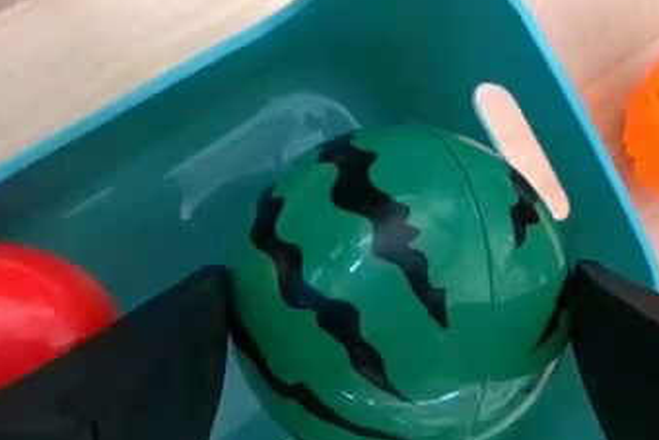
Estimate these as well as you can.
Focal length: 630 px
In a mirror-image copy of the picture, is the striped watermelon at pixel (391, 287) farther right than the ball at pixel (539, 306)?
Answer:
Yes
Slicing the image top to bottom at a point between the striped watermelon at pixel (391, 287) and the ball at pixel (539, 306), would the ball at pixel (539, 306) be in the left or right half?
Answer:
Right
